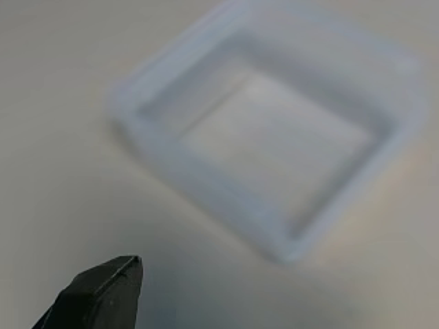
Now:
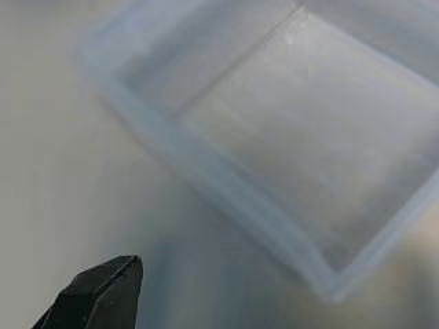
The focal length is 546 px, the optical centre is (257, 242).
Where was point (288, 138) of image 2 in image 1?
[252, 158]
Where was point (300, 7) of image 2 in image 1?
[258, 68]
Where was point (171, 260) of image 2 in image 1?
[171, 242]
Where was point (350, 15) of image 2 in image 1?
[293, 75]
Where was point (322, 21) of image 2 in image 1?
[274, 78]
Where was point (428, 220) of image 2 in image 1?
[349, 212]
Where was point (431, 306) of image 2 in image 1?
[352, 265]
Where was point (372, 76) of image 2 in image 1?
[309, 117]
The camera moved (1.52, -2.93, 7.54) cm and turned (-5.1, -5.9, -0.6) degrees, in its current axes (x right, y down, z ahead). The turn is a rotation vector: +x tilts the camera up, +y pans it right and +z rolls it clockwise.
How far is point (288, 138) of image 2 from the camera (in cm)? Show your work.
Match in image 1: (252, 158)
Lens distortion: small
Without the rotation = (252, 158) rotated by (5.1, 5.9, 0.6) degrees = (310, 107)
Parallax in y = 107 - 138 = -31 px
Pixels from centre = 107 - 242 = -135 px
Depth = (focal length * move down - pixels from centre * move ahead) / parallax = (546 * (-2.93) - (-135) * 7.54) / (-31) = (-1599.78 - (-1017.9)) / (-31) = -581.88 / (-31) = 18.8 cm
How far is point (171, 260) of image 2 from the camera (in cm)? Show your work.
Match in image 1: (171, 242)
Lens distortion: small
Without the rotation = (171, 242) rotated by (5.1, 5.9, 0.6) degrees = (228, 193)
Parallax in y = 193 - 260 = -67 px
Pixels from centre = 193 - 242 = -49 px
Depth = (focal length * move down - pixels from centre * move ahead) / parallax = (546 * (-2.93) - (-49) * 7.54) / (-67) = (-1599.78 - (-369.46)) / (-67) = -1230.32 / (-67) = 18.4 cm
